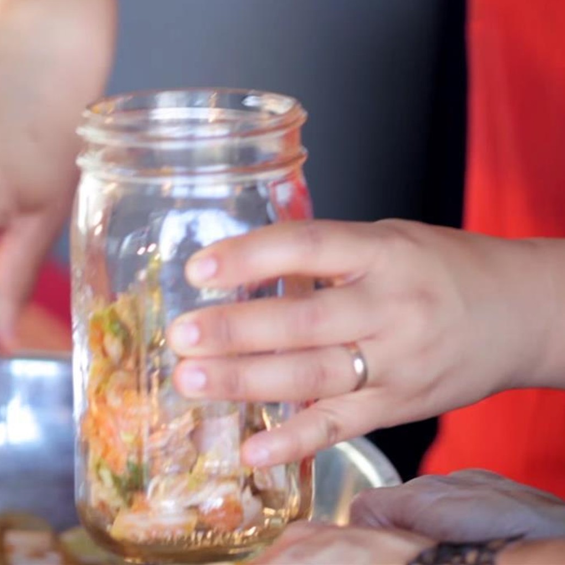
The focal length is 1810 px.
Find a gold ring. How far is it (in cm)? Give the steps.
Location: (358, 364)
Opposite edges: (353, 343), (362, 387)
Size in pixels = √((362 - 353)² + (387 - 343)²) = 45 px
Physical size ≈ 1.6 cm
Depth = focal length · physical size / size in pixels = 1810 · 1.6 / 45 = 64.4 cm
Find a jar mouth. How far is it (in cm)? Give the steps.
Location: (192, 131)
Opposite edges: (78, 133), (304, 122)
Size in pixels = √((304 - 78)² + (133 - 122)²) = 226 px
Physical size ≈ 8.3 cm
Depth = focal length · physical size / size in pixels = 1810 · 8.3 / 226 = 66.5 cm
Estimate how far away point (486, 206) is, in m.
0.952
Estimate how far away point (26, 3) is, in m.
0.930
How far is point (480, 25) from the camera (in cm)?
94.8
